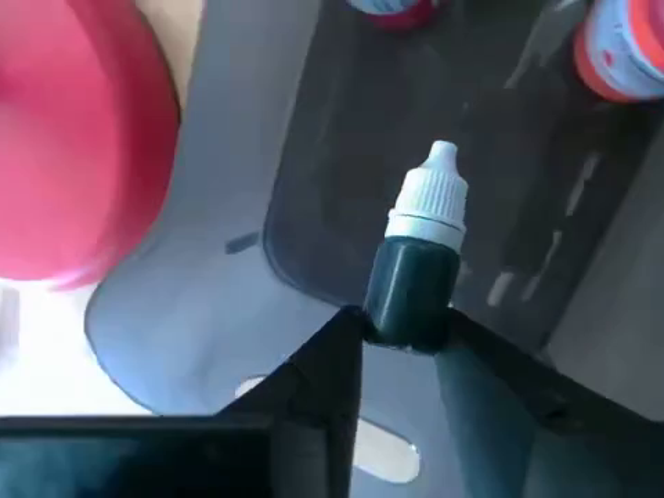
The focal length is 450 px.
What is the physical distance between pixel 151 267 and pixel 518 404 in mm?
188

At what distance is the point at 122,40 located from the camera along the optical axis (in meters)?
0.172

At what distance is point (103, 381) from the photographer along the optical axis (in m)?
0.243

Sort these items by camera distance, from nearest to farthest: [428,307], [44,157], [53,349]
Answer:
[428,307] → [44,157] → [53,349]

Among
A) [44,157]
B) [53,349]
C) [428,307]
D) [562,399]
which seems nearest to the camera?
[562,399]

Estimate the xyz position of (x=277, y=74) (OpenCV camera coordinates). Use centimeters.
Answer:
(-2.0, -6.7, 17.2)

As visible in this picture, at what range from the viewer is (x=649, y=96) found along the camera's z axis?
0.107 metres

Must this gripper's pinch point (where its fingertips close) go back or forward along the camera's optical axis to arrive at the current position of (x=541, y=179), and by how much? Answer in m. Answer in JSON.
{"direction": "forward", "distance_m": 0.040}

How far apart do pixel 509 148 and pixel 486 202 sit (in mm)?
20

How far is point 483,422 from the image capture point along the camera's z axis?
0.075m

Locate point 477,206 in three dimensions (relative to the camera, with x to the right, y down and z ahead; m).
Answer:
(0.053, -0.015, 0.158)

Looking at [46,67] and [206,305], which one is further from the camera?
[206,305]

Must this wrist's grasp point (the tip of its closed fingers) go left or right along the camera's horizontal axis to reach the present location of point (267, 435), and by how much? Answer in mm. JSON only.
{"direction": "left", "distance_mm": 23}

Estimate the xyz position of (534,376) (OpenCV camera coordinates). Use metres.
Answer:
(0.032, 0.020, 0.068)

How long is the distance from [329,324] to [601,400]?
0.051 m

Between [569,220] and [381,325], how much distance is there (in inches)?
3.70

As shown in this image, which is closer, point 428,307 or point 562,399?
point 562,399

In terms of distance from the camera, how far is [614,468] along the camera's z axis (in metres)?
0.042

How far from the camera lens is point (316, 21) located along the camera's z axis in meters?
0.163

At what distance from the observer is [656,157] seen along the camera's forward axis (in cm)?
13.5

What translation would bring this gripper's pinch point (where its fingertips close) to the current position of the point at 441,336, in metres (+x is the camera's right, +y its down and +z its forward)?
(0.005, -0.001, -0.014)

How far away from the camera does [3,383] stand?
0.888 ft

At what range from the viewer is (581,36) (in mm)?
126

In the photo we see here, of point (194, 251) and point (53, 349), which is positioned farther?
point (53, 349)

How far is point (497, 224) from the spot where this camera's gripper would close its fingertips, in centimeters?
7.0

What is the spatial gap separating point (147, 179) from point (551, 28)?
0.155m

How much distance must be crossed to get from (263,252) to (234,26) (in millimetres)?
89
